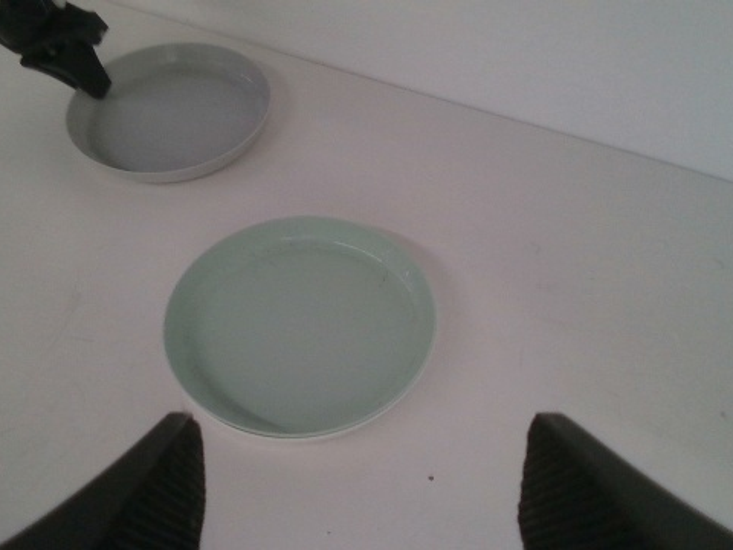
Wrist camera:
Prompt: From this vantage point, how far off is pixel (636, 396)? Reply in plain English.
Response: It's 18.4 in away.

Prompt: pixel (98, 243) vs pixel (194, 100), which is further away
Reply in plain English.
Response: The farther one is pixel (194, 100).

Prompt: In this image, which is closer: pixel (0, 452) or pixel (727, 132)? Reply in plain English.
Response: I'd say pixel (0, 452).

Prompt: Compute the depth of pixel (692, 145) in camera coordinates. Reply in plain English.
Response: Roughly 23.2 in from the viewpoint.

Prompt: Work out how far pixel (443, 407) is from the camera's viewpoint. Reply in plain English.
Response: Approximately 18.3 in.

